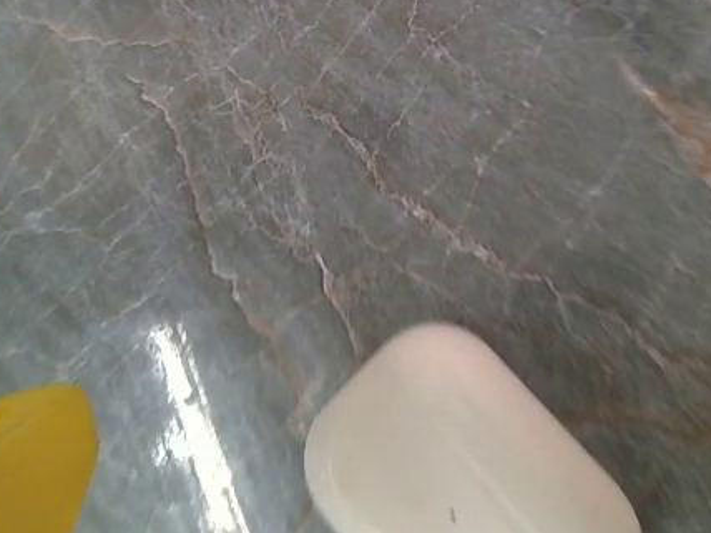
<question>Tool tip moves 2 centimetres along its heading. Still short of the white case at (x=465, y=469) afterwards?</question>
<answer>No.</answer>
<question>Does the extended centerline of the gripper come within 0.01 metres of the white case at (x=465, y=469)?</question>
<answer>No.</answer>
